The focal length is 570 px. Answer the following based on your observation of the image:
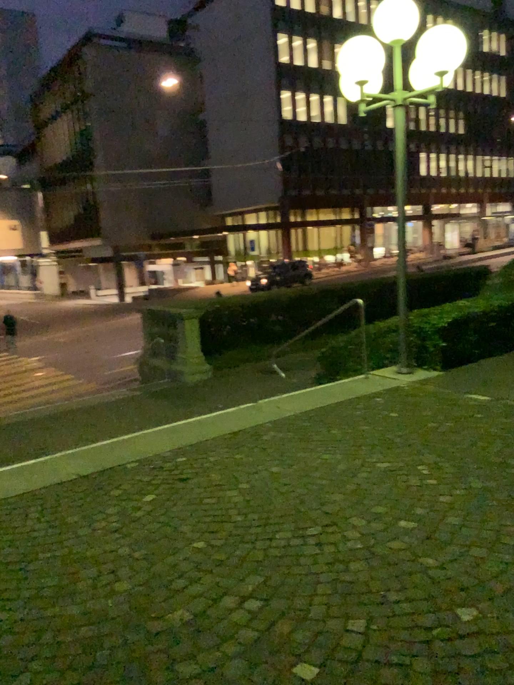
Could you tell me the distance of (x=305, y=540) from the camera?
3.15 meters

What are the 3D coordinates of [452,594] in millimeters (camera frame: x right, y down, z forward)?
(889, 1172, 2582)

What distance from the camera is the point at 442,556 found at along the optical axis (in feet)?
9.49

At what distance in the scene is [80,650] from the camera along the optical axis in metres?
2.37

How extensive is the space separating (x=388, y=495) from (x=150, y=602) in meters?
1.68

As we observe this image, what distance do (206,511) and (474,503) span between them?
5.39ft

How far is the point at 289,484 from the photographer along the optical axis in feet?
12.9

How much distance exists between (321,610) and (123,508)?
1671 mm

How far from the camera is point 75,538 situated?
11.1ft

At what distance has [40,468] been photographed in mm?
4586

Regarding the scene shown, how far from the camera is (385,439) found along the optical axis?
4727mm

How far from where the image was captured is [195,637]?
7.87 feet

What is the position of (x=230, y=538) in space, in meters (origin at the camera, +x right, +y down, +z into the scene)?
(-0.14, 1.15, 3.23)

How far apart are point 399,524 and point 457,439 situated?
1564mm

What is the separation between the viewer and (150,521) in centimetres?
351

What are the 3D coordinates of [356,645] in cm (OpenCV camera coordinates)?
(40, 125, 230)
